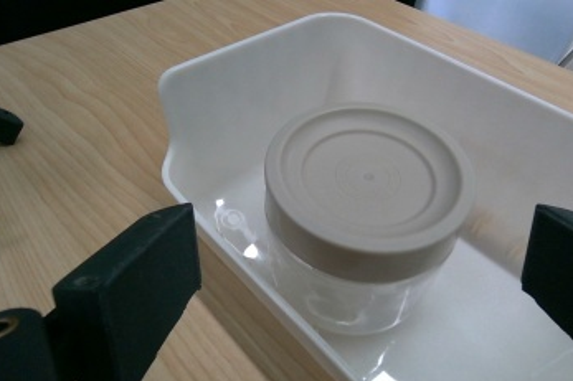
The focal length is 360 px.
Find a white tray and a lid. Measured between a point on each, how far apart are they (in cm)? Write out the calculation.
White tray: pixel (478, 345), depth ~ 18.0 cm
Lid: pixel (370, 187), depth ~ 13.6 cm
Gap across the image ~ 9.9 cm
Depth gap = 18.0 - 13.6 = 4.4 cm
Total distance = sqrt(gap across the image**2 + depth gap**2) = sqrt(9.9**2 + 4.4**2) = 10.8 cm
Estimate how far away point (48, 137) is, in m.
0.267
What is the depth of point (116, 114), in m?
0.288
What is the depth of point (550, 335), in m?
0.184
